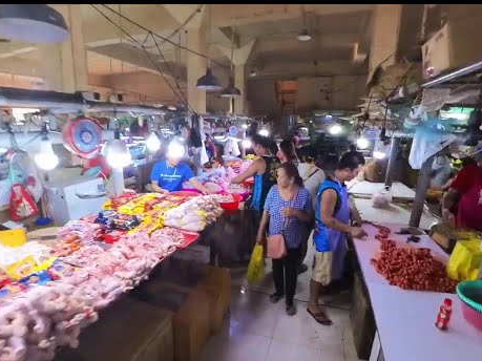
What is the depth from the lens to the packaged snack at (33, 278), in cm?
268.8
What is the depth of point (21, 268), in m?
2.826
